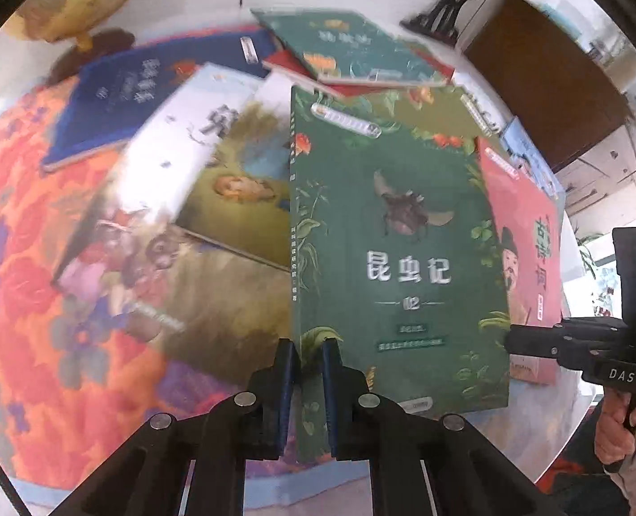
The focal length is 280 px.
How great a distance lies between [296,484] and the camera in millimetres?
124

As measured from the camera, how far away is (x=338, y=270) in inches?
4.71

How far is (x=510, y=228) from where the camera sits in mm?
219

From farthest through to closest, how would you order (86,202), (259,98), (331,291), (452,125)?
(452,125), (259,98), (86,202), (331,291)

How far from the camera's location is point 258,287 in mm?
154

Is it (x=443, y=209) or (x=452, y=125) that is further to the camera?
(x=452, y=125)

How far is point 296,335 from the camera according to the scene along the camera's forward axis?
0.108 m

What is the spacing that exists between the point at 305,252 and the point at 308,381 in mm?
55

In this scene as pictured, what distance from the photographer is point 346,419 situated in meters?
0.068

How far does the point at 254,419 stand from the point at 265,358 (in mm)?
78

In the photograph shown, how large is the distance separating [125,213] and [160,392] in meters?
0.113

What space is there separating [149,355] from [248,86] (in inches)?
8.61

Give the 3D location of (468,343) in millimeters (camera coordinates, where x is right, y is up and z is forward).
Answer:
(84, -46, 131)

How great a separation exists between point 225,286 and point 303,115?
103 mm

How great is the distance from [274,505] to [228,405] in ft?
0.388

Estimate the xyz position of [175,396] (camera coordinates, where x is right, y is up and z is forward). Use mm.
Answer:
(-79, -77, 124)

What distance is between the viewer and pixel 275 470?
0.408 feet

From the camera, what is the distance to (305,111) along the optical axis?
0.130 m

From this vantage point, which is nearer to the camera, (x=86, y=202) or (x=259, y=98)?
(x=86, y=202)

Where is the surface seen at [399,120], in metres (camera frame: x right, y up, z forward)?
(0.069, 0.118, 0.207)

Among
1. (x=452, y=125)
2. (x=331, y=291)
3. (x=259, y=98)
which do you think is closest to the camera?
(x=331, y=291)

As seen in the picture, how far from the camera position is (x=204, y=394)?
129 millimetres

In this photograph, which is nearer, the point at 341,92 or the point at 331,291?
the point at 331,291
